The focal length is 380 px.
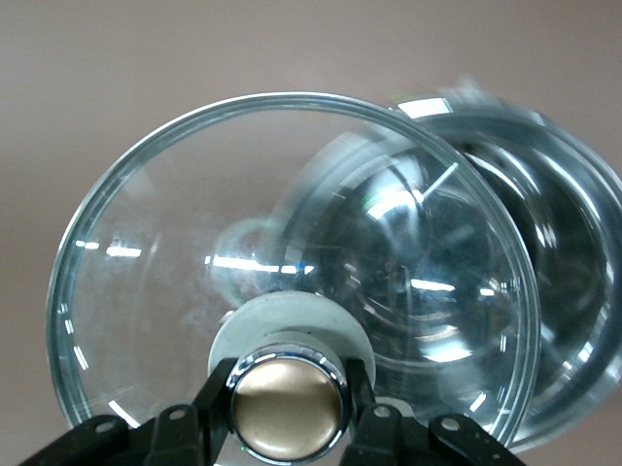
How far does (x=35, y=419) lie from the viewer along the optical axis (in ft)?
1.53

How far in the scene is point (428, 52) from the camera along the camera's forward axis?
327 mm

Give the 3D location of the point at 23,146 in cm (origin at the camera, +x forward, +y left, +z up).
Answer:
(39.1, 30.4, 9.6)

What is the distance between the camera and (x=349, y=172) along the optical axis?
0.622 feet

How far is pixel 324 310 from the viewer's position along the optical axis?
0.493 feet

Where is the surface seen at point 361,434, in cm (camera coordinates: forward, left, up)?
(10.2, -1.3, -5.4)

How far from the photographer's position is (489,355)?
7.54 inches

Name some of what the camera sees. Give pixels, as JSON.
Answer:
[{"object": "glass lid", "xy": [146, 291]}]

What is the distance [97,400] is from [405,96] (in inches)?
12.65

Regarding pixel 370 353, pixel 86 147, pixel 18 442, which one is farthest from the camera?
pixel 18 442

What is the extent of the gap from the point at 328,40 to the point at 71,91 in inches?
10.21

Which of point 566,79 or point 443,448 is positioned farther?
point 566,79

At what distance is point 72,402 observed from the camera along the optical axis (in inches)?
7.41

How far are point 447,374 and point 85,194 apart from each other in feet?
1.27

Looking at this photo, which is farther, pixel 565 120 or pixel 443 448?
pixel 565 120

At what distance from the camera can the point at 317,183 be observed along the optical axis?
19.4cm

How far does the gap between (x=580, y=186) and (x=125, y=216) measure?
280mm

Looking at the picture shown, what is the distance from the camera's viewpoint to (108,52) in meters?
0.36
